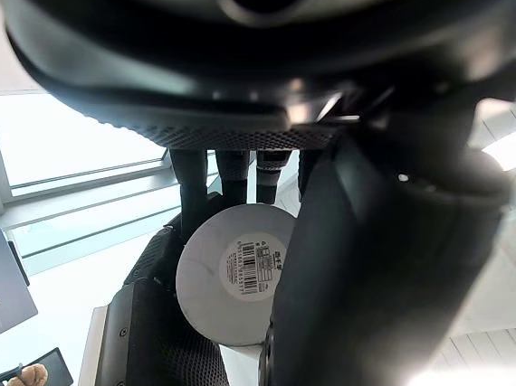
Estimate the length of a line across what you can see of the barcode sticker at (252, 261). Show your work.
True size ≈ 2.7 cm
Edge pixels: (243, 299), (259, 233)
Size in the image = sqrt((259 - 243)^2 + (299 - 233)^2) = 68 px
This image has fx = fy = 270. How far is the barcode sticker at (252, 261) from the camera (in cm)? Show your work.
Depth = focal length * true size / size in the image = 270 * 2.7 / 68 = 10.7 cm
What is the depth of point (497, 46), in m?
0.038
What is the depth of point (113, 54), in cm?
4.4
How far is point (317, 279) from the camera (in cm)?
5.4
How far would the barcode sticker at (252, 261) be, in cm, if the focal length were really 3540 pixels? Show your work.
Depth = focal length * true size / size in the image = 3540 * 2.7 / 68 = 140.6 cm
